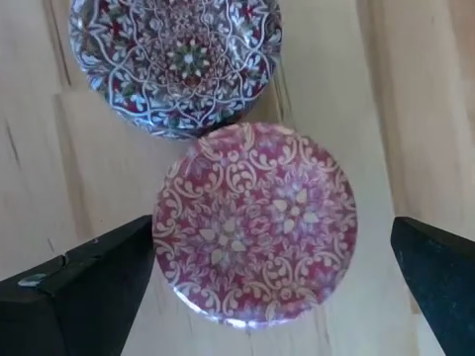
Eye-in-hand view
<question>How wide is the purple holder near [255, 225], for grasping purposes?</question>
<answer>Approx. 60 millimetres.</answer>
